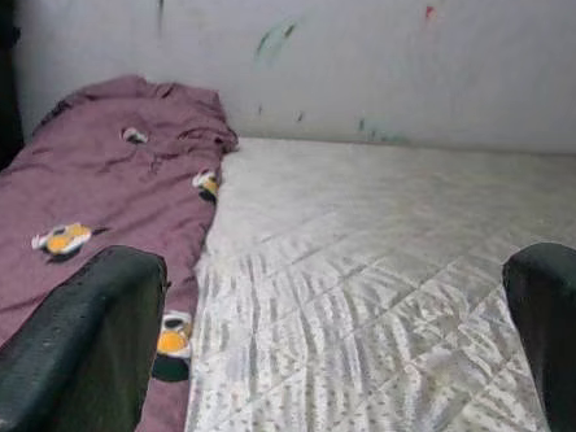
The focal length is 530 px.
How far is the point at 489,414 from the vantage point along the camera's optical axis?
598 millimetres

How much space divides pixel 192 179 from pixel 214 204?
0.09 metres

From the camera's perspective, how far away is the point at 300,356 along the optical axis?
26.34 inches

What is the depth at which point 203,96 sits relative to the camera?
1402mm

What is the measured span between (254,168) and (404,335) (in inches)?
25.90

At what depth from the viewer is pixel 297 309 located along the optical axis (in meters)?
0.76

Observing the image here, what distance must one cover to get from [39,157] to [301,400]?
0.81 metres

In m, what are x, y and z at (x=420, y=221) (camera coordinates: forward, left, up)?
(1.070, -0.272, -0.011)

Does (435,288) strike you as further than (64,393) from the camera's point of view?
Yes

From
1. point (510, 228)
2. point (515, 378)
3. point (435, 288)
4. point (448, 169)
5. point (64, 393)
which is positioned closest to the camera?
point (64, 393)

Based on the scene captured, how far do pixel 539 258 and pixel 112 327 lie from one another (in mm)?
73

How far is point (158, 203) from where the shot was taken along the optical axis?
0.99 meters

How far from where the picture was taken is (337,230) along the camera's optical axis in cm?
100.5

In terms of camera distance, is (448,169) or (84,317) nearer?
(84,317)

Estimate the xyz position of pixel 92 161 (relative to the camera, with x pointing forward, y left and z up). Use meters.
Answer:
(1.121, 0.408, 0.114)

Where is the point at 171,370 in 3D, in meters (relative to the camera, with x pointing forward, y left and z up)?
(0.615, 0.135, -0.180)

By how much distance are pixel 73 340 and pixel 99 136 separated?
3.992ft

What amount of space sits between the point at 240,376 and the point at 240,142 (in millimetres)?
903

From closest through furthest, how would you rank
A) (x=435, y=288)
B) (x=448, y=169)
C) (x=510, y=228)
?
(x=435, y=288)
(x=510, y=228)
(x=448, y=169)

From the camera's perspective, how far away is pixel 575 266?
85 mm

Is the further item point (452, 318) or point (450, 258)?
point (450, 258)

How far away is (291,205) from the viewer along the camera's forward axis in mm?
1089

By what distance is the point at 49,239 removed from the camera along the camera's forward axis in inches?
33.92
